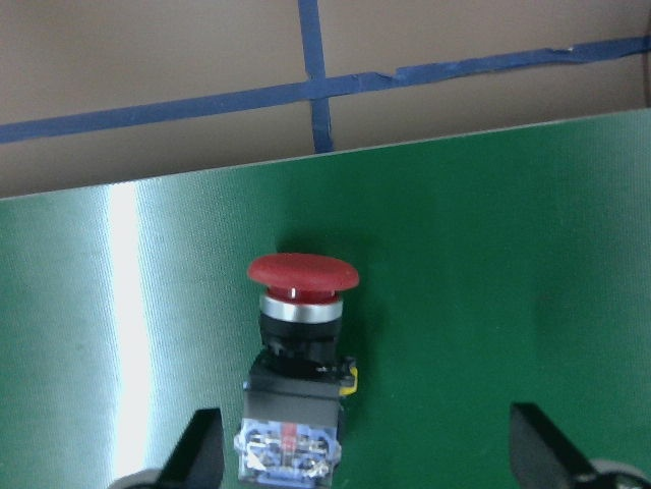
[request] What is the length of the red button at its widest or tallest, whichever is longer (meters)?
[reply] 0.040
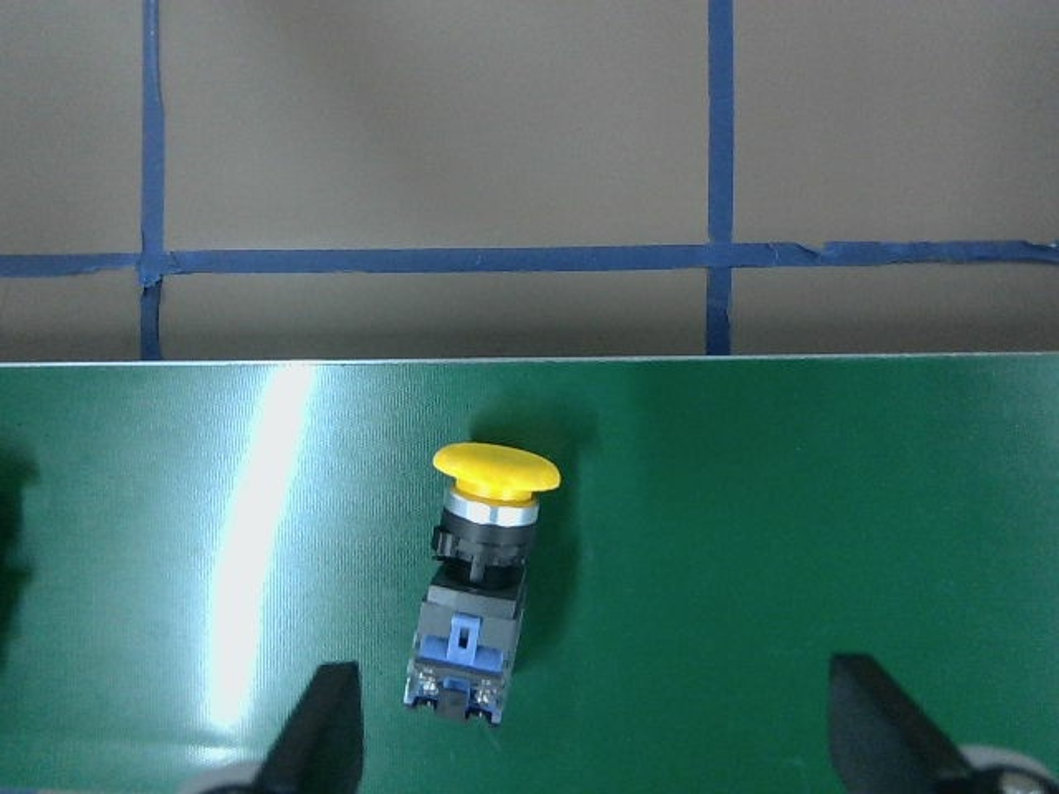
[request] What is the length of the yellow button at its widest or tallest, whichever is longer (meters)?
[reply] 0.039
